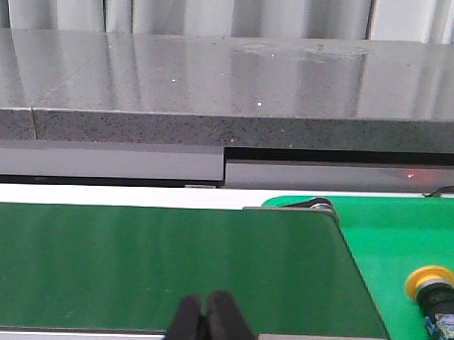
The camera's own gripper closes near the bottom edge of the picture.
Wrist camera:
**Question:** What is the fingertip distance to the button? Don't use digits.
**Answer:** Twenty-nine centimetres.

**Question:** Approach-axis distance from fingertips to the green belt, please. Don't use digits.
**Answer:** Nineteen centimetres.

**Question:** The green belt left of the gripper? (yes/no)
**Answer:** Yes.

